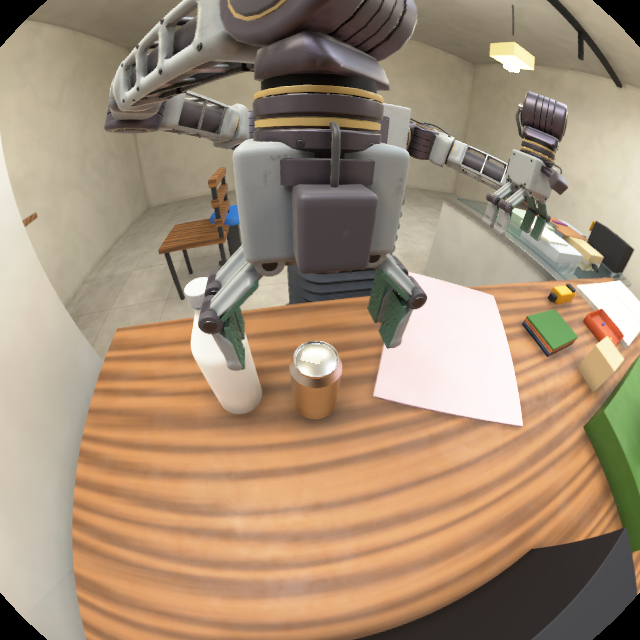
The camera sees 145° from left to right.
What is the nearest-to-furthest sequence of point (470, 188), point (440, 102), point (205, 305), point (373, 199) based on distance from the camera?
1. point (373, 199)
2. point (205, 305)
3. point (440, 102)
4. point (470, 188)

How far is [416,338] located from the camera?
0.480m

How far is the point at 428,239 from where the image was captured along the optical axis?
264.7 cm

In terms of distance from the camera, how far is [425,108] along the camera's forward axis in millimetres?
3344

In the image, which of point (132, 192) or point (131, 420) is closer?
point (131, 420)

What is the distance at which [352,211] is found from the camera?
90 millimetres

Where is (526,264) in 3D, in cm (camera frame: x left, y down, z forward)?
(-111.5, -30.0, 102.7)

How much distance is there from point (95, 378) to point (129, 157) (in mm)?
4400

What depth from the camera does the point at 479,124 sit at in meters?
3.254

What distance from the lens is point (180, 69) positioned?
0.277 ft

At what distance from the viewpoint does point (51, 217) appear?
1.340 metres

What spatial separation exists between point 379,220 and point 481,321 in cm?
54.3

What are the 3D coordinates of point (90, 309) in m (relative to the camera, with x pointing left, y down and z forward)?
(2.109, -0.096, 1.653)

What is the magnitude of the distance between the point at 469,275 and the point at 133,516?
76.19 inches

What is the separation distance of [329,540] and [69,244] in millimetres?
3284

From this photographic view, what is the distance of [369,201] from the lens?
0.088 m

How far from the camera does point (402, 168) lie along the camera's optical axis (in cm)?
9.9

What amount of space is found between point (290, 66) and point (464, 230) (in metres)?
1.819

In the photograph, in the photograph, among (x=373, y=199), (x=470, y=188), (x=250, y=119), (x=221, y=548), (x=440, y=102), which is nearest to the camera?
(x=373, y=199)

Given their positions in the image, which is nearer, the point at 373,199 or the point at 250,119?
the point at 373,199

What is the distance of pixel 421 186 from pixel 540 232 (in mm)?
5299

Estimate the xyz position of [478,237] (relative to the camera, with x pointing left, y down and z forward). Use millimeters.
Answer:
(-1029, -535, 1362)

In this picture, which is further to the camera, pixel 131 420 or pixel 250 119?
pixel 250 119
